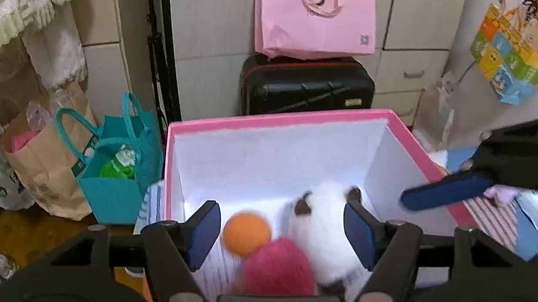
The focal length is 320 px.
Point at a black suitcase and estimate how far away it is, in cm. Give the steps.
Pixel: (278, 84)
Endpoints: (240, 84), (373, 82)
Span in the image = sqrt((373 - 240)**2 + (84 - 82)**2) = 133 px
Actual span ~ 36.0 cm
Distance = focal length * actual span / span in the image = 320 * 36.0 / 133 = 86.6 cm
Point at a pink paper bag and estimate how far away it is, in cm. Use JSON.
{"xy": [314, 6], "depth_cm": 78.1}
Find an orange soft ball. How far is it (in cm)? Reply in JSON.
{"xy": [247, 231], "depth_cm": 26.7}
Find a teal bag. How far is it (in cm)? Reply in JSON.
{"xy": [114, 201], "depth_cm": 74.8}
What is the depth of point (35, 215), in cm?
94.1
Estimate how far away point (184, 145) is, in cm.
26.2
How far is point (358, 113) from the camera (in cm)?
28.7
